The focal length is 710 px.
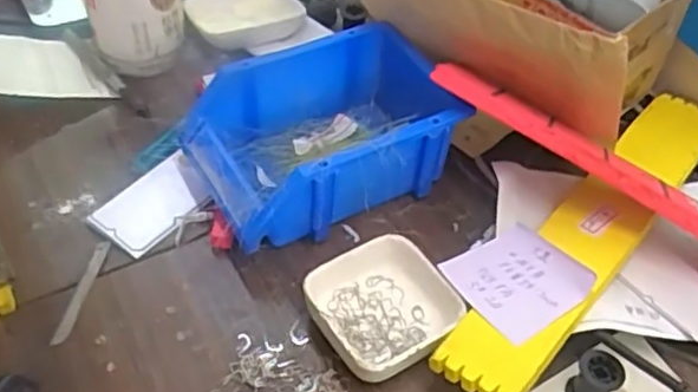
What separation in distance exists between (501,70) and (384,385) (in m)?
0.23

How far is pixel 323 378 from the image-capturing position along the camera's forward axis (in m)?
0.44

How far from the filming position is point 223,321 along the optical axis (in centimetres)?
46.2

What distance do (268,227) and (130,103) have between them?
0.703 ft

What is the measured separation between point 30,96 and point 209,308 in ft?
0.85

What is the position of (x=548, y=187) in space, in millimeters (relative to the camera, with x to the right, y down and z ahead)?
(151, -7, 528)

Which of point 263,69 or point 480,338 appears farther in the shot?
point 263,69

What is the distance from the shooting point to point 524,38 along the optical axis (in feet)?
1.46

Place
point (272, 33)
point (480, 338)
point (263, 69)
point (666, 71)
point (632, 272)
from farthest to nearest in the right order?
1. point (272, 33)
2. point (666, 71)
3. point (263, 69)
4. point (632, 272)
5. point (480, 338)

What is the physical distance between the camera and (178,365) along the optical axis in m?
0.44

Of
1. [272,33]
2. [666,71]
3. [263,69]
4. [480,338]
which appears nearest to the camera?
[480,338]

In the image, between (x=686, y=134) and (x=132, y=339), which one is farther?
(x=686, y=134)

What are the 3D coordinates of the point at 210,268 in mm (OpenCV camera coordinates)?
(-95, 50, 490)

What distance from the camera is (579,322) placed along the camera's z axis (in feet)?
1.41

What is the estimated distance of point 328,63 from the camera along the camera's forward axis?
539 mm

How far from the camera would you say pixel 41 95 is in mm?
593

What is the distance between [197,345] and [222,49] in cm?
29.2

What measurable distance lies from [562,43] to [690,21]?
17.6 cm

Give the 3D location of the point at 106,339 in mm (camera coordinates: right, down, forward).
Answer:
(-151, 89, 449)

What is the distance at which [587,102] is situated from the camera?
467mm

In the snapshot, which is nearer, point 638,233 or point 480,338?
point 480,338

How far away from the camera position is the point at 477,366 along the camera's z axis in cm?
40.2

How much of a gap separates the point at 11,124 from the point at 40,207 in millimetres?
100
